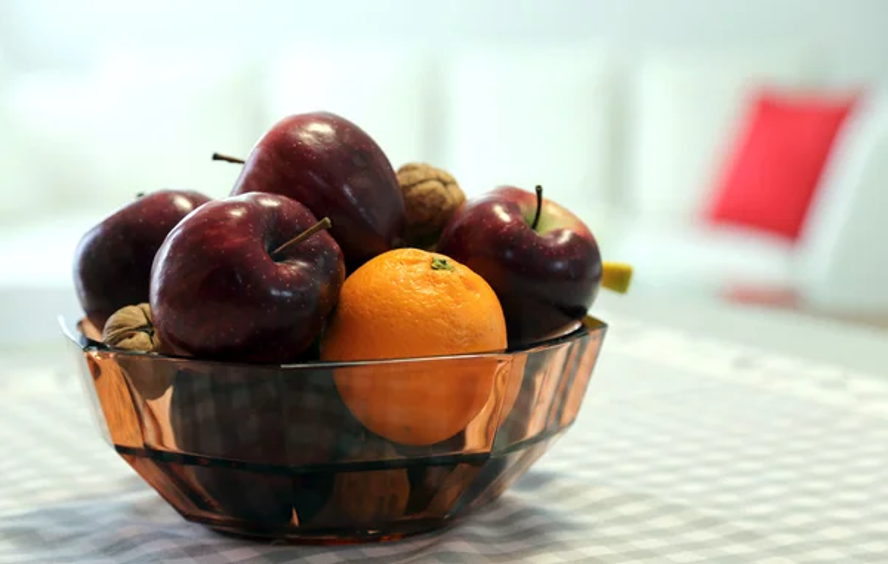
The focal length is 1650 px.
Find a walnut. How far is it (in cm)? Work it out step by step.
Pixel: (428, 202)
Edges: (428, 165), (428, 249)
Span in pixels = 249 - 165 = 84 px
Actual span ≈ 3.7 cm
Distance = focal length × actual span / span in pixels = 1650 × 3.7 / 84 = 72.7 cm
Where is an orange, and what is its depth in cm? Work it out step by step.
Pixel: (413, 330)
Edges: (415, 249), (416, 444)
Span in pixels = √((416 - 415)² + (444 - 249)²) = 195 px
Actual span ≈ 7.6 cm
Distance = focal length × actual span / span in pixels = 1650 × 7.6 / 195 = 64.3 cm
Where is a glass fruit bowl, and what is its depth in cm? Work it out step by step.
Pixel: (338, 434)
Edges: (107, 438), (569, 425)
Span in pixels = √((569 - 107)² + (438 - 425)²) = 462 px
Actual span ≈ 18.0 cm
Distance = focal length × actual span / span in pixels = 1650 × 18.0 / 462 = 64.3 cm
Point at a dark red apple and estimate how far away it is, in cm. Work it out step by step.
Pixel: (246, 280)
Edges: (151, 311), (341, 250)
Span in pixels = √((341 - 151)² + (311 - 250)²) = 200 px
Actual span ≈ 7.5 cm
Distance = focal length × actual span / span in pixels = 1650 × 7.5 / 200 = 61.9 cm
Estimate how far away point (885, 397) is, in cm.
90.5
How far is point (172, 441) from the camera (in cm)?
64.2
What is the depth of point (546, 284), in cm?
67.9
